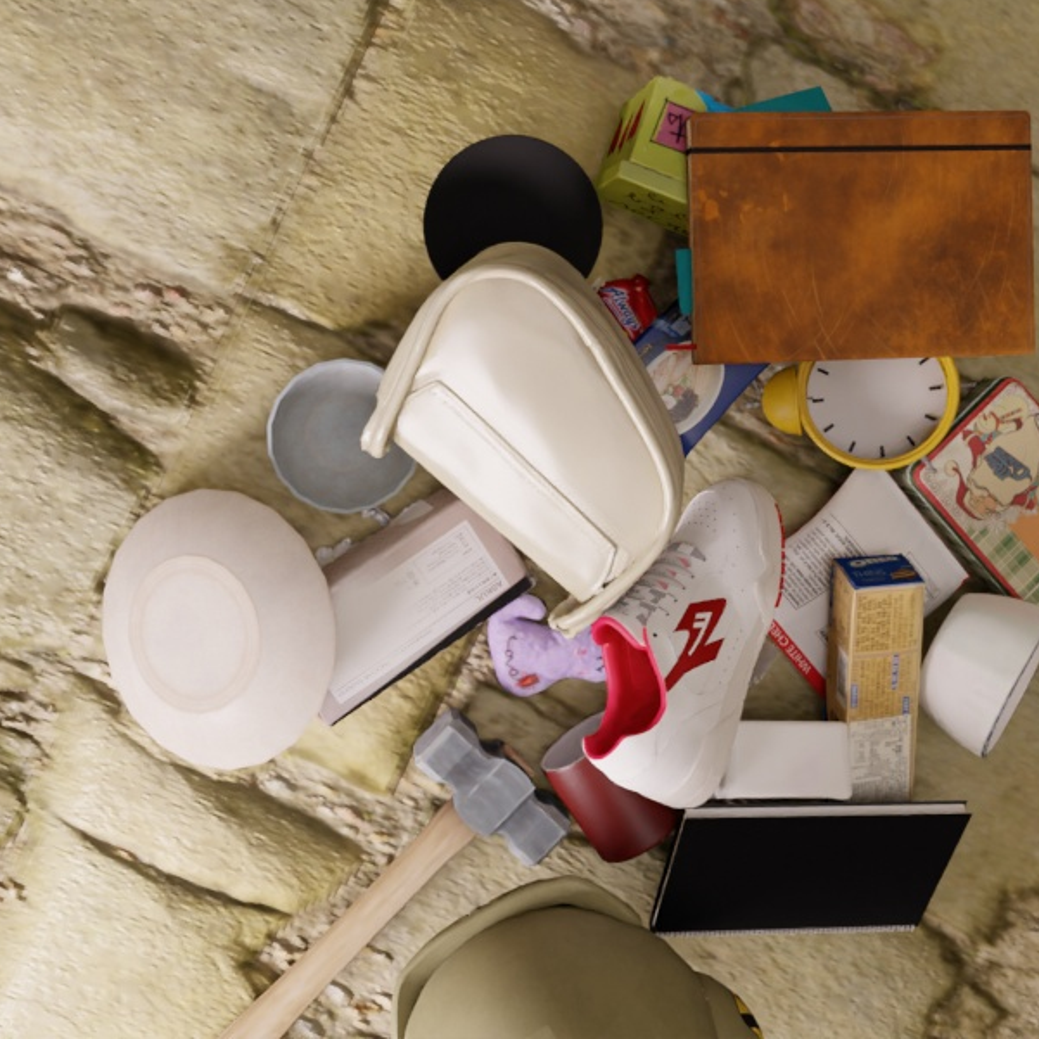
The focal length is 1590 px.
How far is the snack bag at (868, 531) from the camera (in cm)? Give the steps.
Edges: (771, 639), (923, 516)
Real span ≈ 14.4 cm
Apparent span = √((923 - 771)² + (639 - 516)²) = 196 px
Distance from the camera = focal length × real span / apparent span = 1590 × 14.4 / 196 = 116.8 cm
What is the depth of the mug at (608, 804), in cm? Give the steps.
Edges: (562, 735), (653, 848)
Real span ≈ 10.4 cm
Apparent span = √((653 - 562)² + (848 - 735)²) = 145 px
Distance from the camera = focal length × real span / apparent span = 1590 × 10.4 / 145 = 114.0 cm
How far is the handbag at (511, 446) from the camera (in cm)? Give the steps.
Edges: (419, 309), (669, 541)
Real span ≈ 22.8 cm
Apparent span = √((669 - 419)² + (541 - 309)²) = 341 px
Distance from the camera = focal length × real span / apparent span = 1590 × 22.8 / 341 = 106.3 cm
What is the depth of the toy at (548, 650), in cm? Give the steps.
Edges: (488, 649), (600, 650)
Real span ≈ 8.0 cm
Apparent span = √((600 - 488)² + (650 - 649)²) = 112 px
Distance from the camera = focal length × real span / apparent span = 1590 × 8.0 / 112 = 113.6 cm
